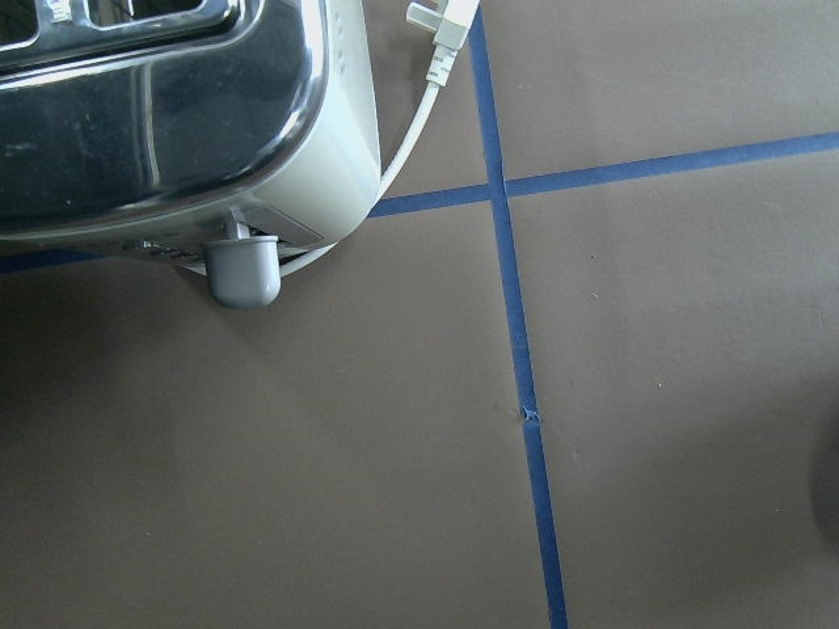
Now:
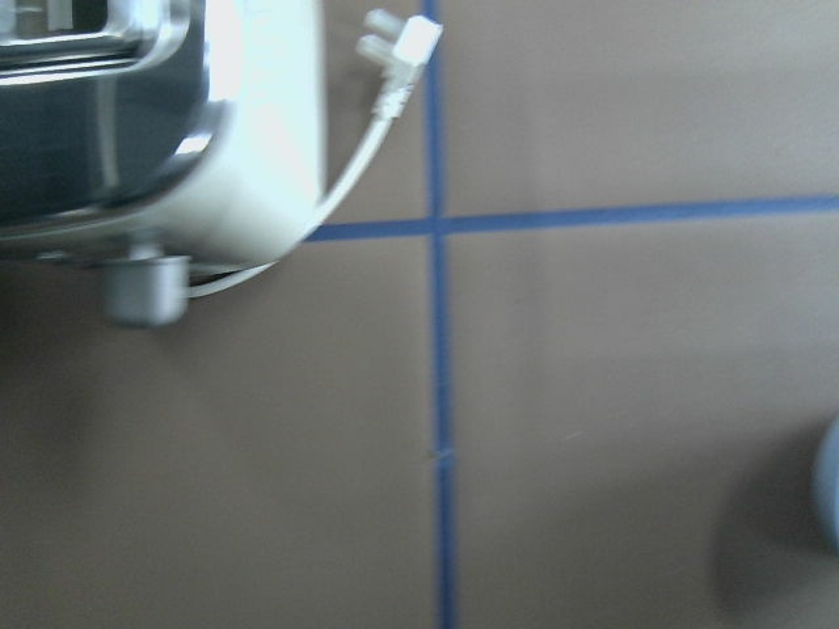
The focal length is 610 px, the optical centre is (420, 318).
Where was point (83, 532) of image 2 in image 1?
[181, 522]
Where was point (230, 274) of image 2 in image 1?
[300, 255]
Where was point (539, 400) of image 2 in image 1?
[619, 353]
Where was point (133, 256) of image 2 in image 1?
[233, 236]
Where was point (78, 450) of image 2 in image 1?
[168, 442]
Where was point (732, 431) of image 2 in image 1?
[819, 367]
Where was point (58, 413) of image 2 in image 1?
[146, 408]
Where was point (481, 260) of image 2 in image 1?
[547, 218]
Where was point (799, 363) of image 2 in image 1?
out of view
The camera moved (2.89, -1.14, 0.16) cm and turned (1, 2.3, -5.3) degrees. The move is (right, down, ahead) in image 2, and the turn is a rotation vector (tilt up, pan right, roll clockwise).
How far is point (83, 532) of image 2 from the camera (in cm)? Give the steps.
In image 1: (181, 522)
Lens distortion: small
Corrected for the turn = (181, 522) rotated by (-1, -2.3, 5.3) degrees = (132, 513)
Shift in x = 132 − 83 = 49 px
Pixels from centre = 132 − 420 = -288 px
Depth = (focal length × move right − pixels from centre × move ahead) / shift = (610 × 2.89 − (-288) × 0.16) / 49 = (1762.9 − (-46.08)) / 49 = 1808.98 / 49 = 36.9 cm
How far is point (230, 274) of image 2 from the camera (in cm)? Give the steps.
In image 1: (300, 255)
Lens distortion: small
Corrected for the turn = (300, 255) rotated by (-1, -2.3, 5.3) degrees = (281, 253)
Shift in x = 281 − 230 = 51 px
Pixels from centre = 281 − 420 = -139 px
Depth = (focal length × move right − pixels from centre × move ahead) / shift = (610 × 2.89 − (-139) × 0.16) / 51 = (1762.9 − (-22.24)) / 51 = 1785.14 / 51 = 35.0 cm
